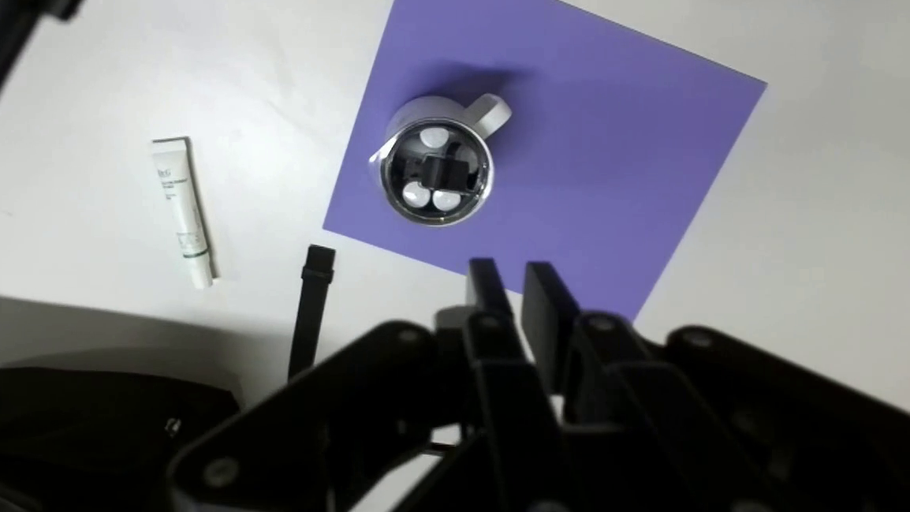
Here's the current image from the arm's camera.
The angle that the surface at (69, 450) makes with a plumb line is 9 degrees.
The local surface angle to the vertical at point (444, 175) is 76 degrees.
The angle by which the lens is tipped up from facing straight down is 25 degrees.
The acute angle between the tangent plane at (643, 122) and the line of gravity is 90 degrees.
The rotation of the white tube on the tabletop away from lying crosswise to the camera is 85 degrees.
